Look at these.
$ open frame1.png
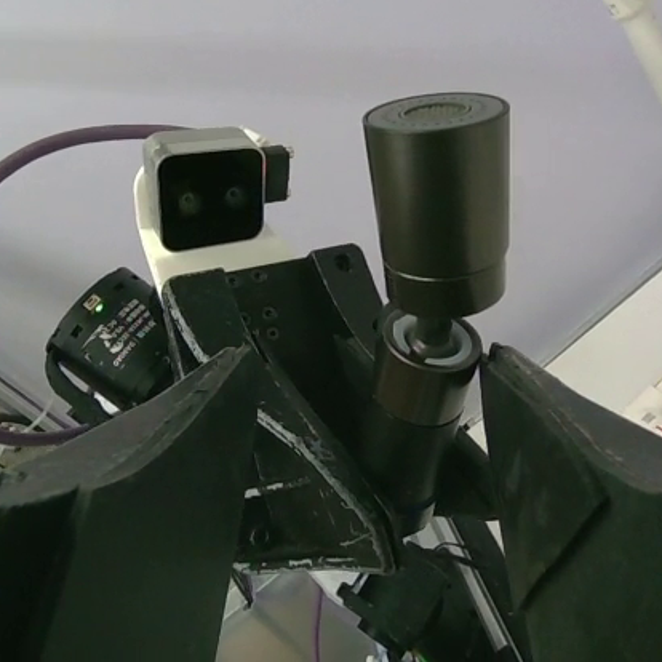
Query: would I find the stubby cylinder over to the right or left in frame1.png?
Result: right
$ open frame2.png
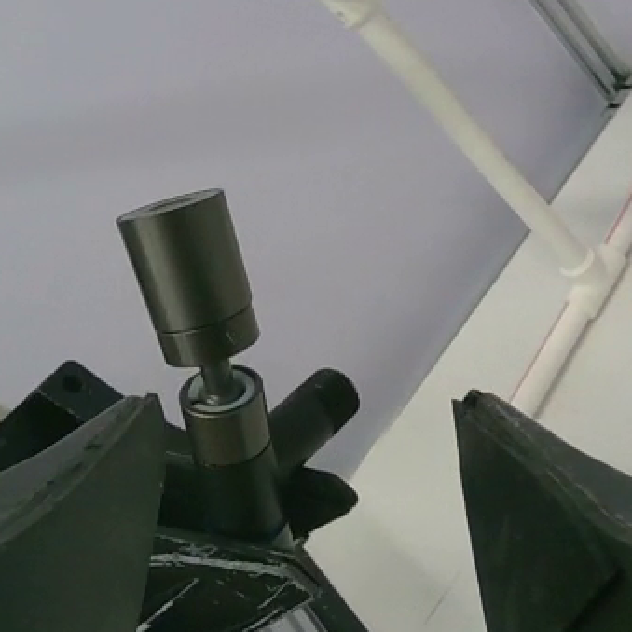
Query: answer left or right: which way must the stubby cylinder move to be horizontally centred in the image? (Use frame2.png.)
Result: right
